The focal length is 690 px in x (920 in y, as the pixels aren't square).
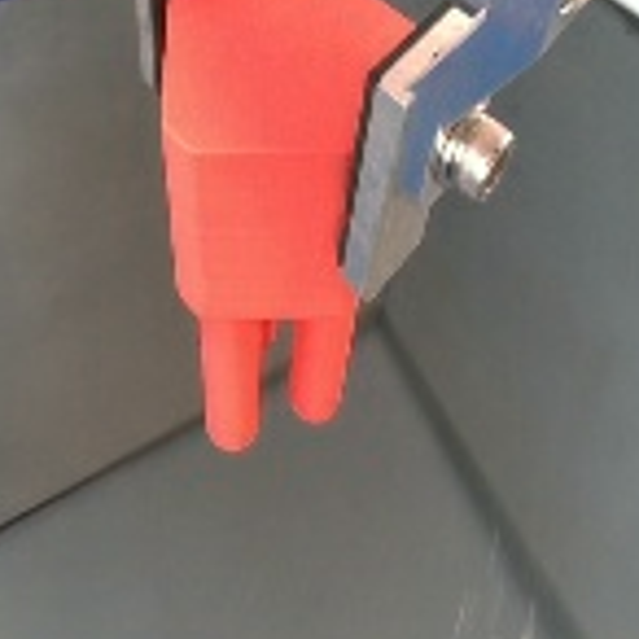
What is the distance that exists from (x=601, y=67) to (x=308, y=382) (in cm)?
30.2

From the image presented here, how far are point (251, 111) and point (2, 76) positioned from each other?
0.27m

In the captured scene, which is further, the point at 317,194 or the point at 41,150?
the point at 41,150

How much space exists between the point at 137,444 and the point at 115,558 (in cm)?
5.1

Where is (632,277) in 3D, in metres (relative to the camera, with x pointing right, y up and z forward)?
(0.168, 0.017, 0.397)

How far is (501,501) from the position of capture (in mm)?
418

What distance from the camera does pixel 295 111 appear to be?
13.3 cm

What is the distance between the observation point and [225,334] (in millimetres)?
168

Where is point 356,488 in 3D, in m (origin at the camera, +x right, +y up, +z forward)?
(0.021, -0.076, 0.423)

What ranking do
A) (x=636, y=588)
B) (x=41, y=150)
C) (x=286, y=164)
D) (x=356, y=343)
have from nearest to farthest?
(x=286, y=164), (x=41, y=150), (x=636, y=588), (x=356, y=343)

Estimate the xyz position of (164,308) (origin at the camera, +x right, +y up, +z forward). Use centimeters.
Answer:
(-9.2, 0.5, 40.0)

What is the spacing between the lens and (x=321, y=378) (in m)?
0.19

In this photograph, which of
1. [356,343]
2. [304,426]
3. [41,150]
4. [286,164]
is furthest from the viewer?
[356,343]

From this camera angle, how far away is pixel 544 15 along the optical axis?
4.02 inches

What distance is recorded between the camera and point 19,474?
1.217 ft

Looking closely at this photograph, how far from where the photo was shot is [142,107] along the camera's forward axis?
1.247 ft

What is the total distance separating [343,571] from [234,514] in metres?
0.07

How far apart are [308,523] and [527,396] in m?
0.14

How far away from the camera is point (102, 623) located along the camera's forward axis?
363 mm

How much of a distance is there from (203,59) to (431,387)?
33.5cm

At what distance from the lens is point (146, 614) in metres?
0.37

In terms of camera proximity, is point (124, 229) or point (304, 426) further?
point (304, 426)

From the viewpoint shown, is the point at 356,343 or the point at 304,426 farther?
the point at 356,343
